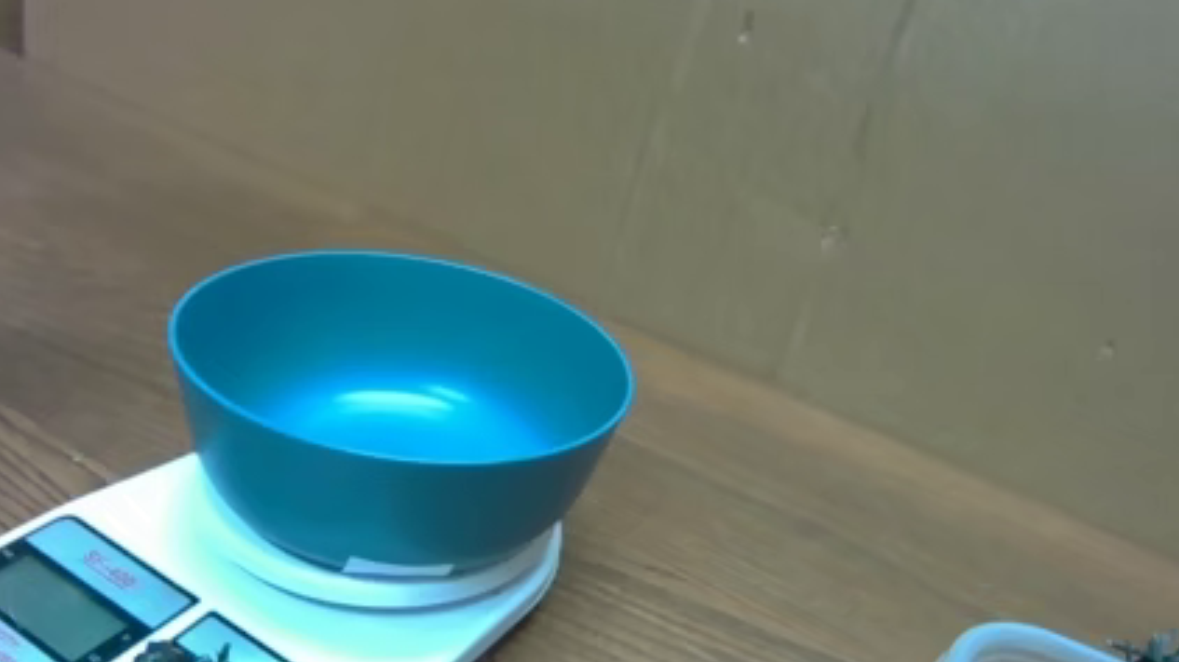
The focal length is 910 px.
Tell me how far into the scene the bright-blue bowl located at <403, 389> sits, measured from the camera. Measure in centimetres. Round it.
around 41 centimetres
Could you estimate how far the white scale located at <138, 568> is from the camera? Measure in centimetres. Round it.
around 31 centimetres
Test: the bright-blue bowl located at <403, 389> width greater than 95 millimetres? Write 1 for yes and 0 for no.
1
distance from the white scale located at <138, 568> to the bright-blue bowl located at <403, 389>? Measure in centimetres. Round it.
around 13 centimetres
